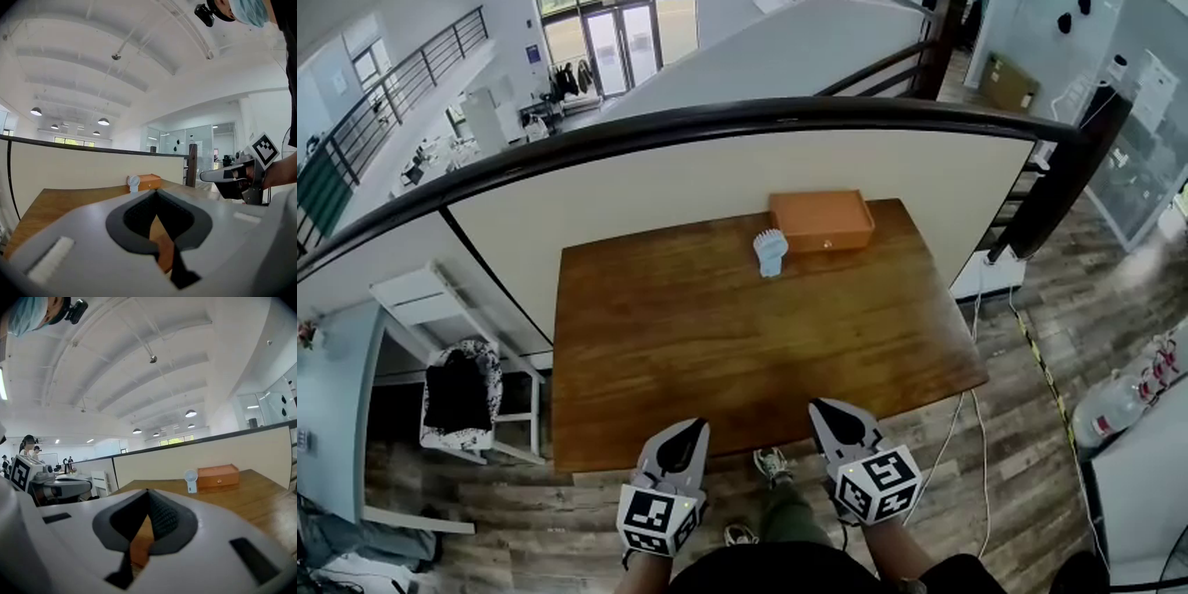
Euclidean distance the surface at (139, 171) to the fan located at (134, 182): 0.29 metres
deeper of the fan located at (134, 182) and the surface at (139, 171): the surface at (139, 171)
the surface at (221, 99) compared to the surface at (136, 103), nearer: the surface at (221, 99)
the surface at (157, 83) depth value: 2.95 metres
the surface at (121, 184) depth from viewpoint: 0.67 metres
depth order the surface at (203, 75) vs the surface at (148, 85) - farther: the surface at (148, 85)
